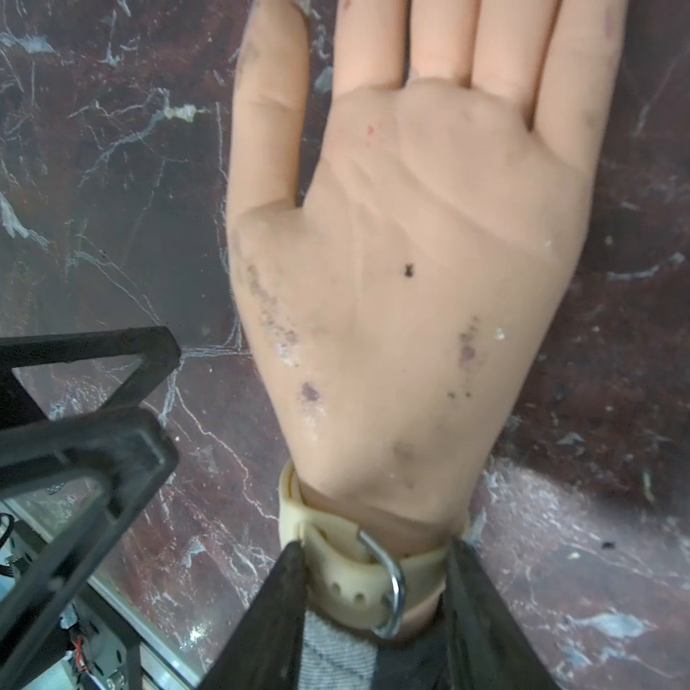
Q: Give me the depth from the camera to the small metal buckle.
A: 8.1 centimetres.
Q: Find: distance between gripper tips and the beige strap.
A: 1.5 centimetres.
